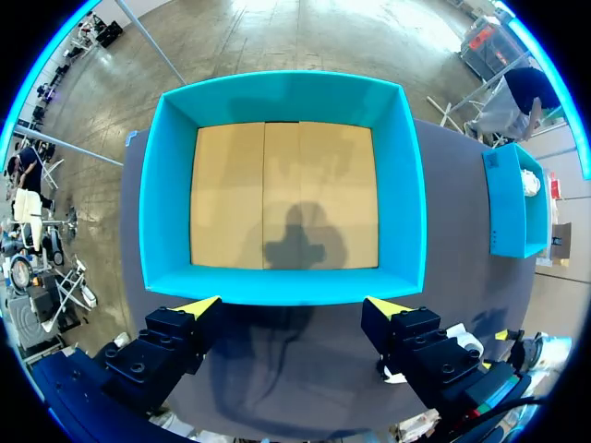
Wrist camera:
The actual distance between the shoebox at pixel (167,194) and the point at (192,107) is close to 6 inches.
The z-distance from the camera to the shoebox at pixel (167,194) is 10 inches.
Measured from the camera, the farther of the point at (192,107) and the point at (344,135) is the point at (344,135).
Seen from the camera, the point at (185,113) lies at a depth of 11 inches.
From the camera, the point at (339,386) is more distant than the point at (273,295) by 5 inches.
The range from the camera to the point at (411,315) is 3 inches.
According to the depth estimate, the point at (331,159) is 13 inches from the camera.
